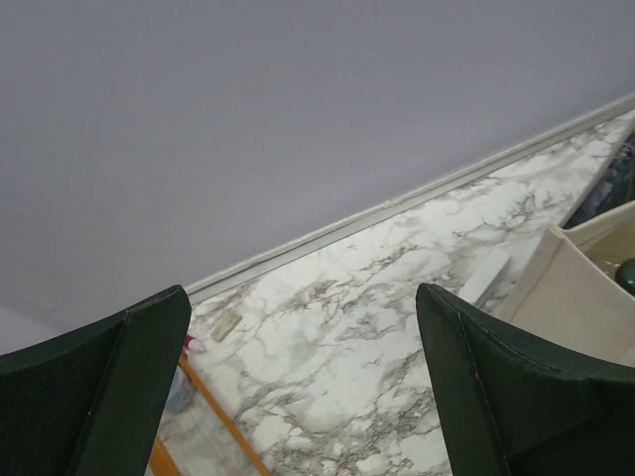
i need the depth for point [121, 285]
Answer in inches. 25.5 inches.
please estimate depth for point [395, 297]
Answer in inches. 23.6 inches.
Which of point [309, 343] or point [440, 440] is the shorter distance from the camera? Point [440, 440].
From this vantage point, how far off is point [98, 127]? Answer in inches. 17.3 inches.
Checking: how far is point [311, 146] from my camera right now? Answer in inches. 22.1 inches.
For this image, determine the depth of point [537, 38]. Answer in inches. 21.7 inches.
